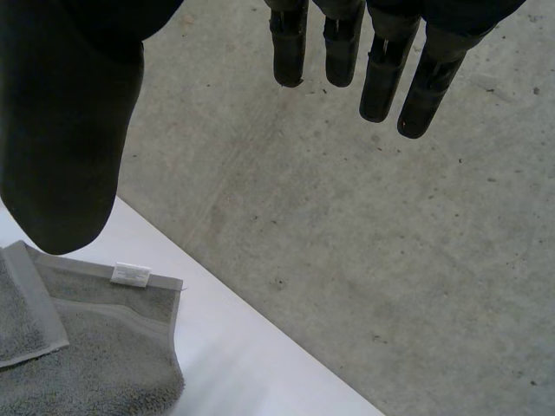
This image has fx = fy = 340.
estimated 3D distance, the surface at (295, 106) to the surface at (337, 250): 28.3 centimeters
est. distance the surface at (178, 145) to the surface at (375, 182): 41.1 centimeters
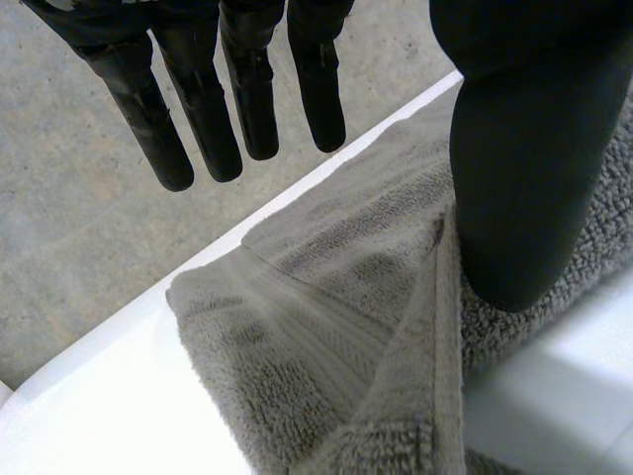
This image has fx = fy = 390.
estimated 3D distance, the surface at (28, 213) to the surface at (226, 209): 25.4 centimeters
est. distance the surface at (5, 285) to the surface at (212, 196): 29.1 centimeters
